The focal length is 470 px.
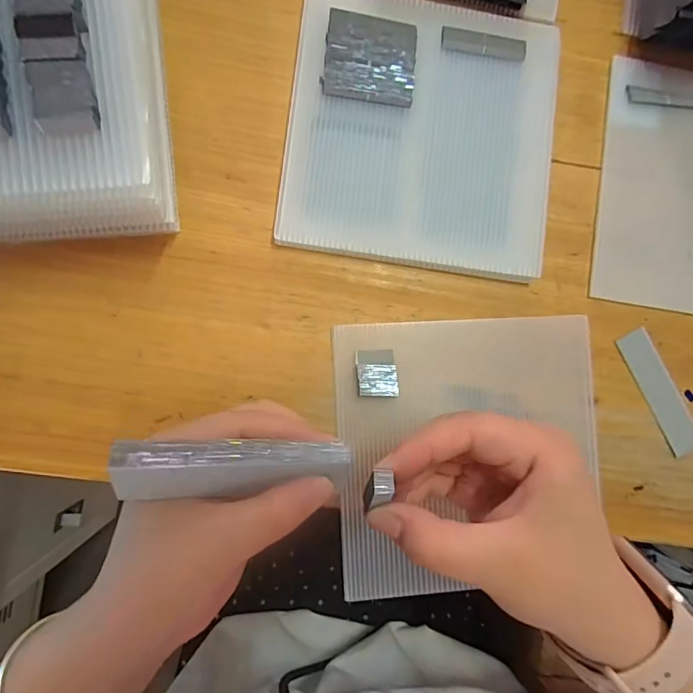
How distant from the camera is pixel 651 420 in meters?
0.294

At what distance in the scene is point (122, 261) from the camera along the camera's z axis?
26.8 cm

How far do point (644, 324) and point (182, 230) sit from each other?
28.9 cm

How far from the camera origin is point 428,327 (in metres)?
0.277

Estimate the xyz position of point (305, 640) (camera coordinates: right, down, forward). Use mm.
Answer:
(-32, 231, 368)

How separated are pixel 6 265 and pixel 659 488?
16.04 inches

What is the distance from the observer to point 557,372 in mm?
286

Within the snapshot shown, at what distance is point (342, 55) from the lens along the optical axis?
27.5 centimetres

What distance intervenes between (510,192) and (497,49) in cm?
9.0

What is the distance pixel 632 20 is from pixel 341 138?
0.212 meters

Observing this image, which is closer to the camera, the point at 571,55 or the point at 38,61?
the point at 38,61

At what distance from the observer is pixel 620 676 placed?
186 millimetres

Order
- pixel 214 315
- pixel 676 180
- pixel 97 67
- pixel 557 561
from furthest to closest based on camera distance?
pixel 676 180
pixel 214 315
pixel 97 67
pixel 557 561

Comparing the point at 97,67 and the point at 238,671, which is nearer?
the point at 97,67

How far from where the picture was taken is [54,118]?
0.193 m

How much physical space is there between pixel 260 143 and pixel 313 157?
3.6 cm

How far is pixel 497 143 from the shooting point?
0.287 meters

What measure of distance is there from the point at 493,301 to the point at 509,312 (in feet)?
0.039

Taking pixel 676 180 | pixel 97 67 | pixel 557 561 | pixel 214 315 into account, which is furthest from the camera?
pixel 676 180

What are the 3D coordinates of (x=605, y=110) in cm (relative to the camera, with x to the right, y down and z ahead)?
(16.7, -15.3, 30.4)

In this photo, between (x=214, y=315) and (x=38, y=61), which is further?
(x=214, y=315)

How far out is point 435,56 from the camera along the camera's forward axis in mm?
284

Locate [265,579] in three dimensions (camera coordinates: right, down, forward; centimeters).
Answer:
(-7.2, 20.8, 41.9)
